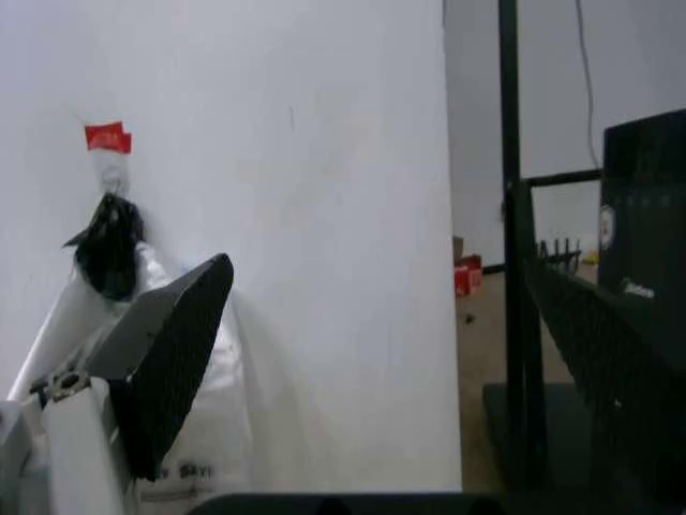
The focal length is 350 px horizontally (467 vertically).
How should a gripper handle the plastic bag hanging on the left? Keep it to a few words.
Grip the gathered top gently.
How far back from the lens is the spot at pixel [553, 62], in m?
I'd say 2.23 m.
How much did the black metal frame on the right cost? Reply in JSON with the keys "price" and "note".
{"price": null, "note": "The photo doesn't show what the frame cost."}
Which is at a greater distance from the camera, the spot at pixel [360, 323] or the spot seen at [516, 246]?
The spot seen at [516, 246] is farther.
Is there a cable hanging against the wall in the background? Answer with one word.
Yes
